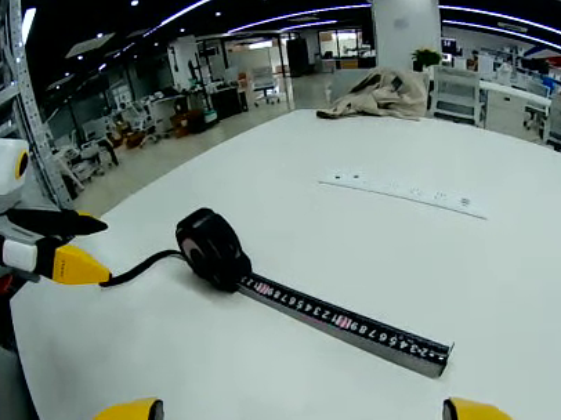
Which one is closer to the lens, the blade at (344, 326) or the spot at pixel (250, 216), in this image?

blade at (344, 326)

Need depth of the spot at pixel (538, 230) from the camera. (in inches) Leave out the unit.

13.0

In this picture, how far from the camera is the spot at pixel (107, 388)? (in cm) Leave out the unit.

22.9

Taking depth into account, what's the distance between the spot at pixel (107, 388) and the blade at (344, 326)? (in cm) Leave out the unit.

26.2

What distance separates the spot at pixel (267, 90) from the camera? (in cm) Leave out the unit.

592.1

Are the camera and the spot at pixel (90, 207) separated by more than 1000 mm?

yes

